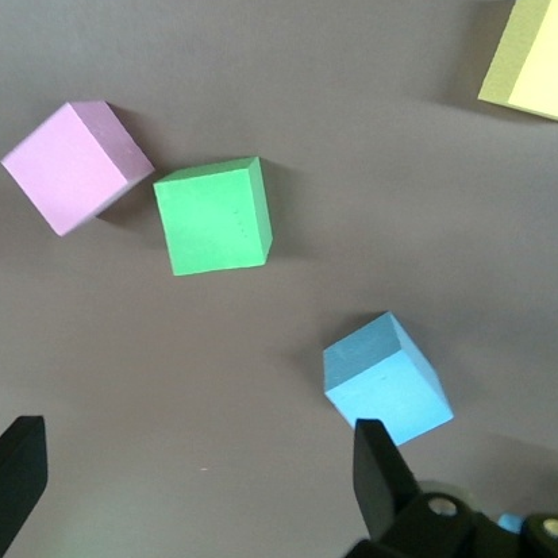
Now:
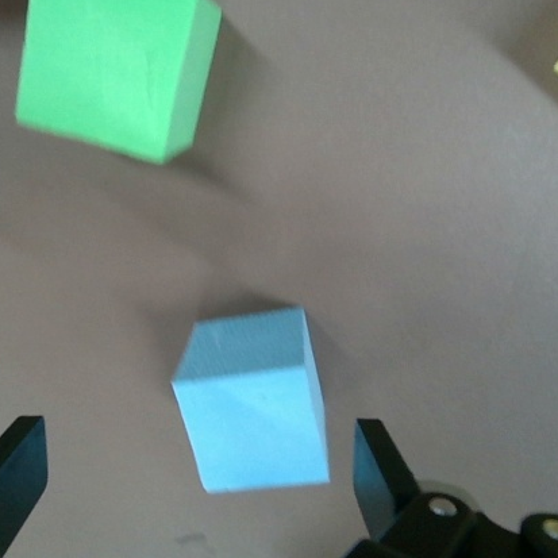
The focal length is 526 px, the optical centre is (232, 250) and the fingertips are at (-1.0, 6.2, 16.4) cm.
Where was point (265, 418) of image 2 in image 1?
[393, 392]
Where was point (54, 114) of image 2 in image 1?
[194, 264]
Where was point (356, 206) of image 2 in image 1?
[393, 232]
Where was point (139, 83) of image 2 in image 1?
[235, 228]
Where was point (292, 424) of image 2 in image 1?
[412, 390]
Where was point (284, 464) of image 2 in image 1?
[420, 418]
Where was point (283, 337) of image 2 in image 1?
[382, 335]
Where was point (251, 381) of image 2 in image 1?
[374, 372]
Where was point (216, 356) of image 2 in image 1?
[345, 365]
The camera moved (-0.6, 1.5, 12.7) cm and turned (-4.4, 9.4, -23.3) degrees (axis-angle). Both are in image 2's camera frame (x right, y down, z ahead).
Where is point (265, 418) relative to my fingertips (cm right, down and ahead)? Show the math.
In image 1: (393, 392)
Lens distortion: small
With the camera's turn undone = (393, 392) rotated by (4.4, -9.4, 23.3) degrees = (245, 380)
Parallax in y = 380 − 418 = -38 px
Pixels from centre = 380 − 250 = 130 px
Depth = (focal length × move down − pixels from centre × move ahead) ÷ parallax = (526 × 1.5 − 130 × 12.7) ÷ (-38) = (789 − 1651) ÷ (-38) = -862 ÷ (-38) = 22.7 cm
Right of the camera = (x − centre x) × depth ÷ focal length = (265 − 232) × 22.7 ÷ 526 = 1.4 cm
Down from the camera = (y − centre y) × depth ÷ focal length = (418 − 250) × 22.7 ÷ 526 = 7.3 cm
Offset = (right, down, depth) − fingertips = (1.4, 7.3, 22.7) − (-1.0, 6.2, 16.4) = (2.4, 1.1, 6.3) cm
Would closing now pinch that exact spot? no
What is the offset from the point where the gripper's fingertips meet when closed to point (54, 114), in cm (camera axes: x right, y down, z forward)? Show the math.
In image 1: (194, 264)
Lens distortion: small
With the camera's turn undone = (194, 264) rotated by (4.4, -9.4, 23.3) degrees = (113, 190)
Parallax in y = 190 − 114 = 76 px
Pixels from centre = 190 − 250 = -60 px
Depth = (focal length × move down − pixels from centre × move ahead) ÷ parallax = (526 × 1.5 − (-60) × 12.7) ÷ 76 = (789 − (-762)) ÷ 76 = 1551 ÷ 76 = 20.4 cm
Right of the camera = (x − centre x) × depth ÷ focal length = (54 − 232) × 20.4 ÷ 526 = -6.9 cm
Down from the camera = (y − centre y) × depth ÷ focal length = (114 − 250) × 20.4 ÷ 526 = -5.3 cm
Offset = (right, down, depth) − fingertips = (-6.9, -5.3, 20.4) − (-1.0, 6.2, 16.4) = (-5.9, -11.5, 4.0) cm
Would closing now pinch that exact spot? no
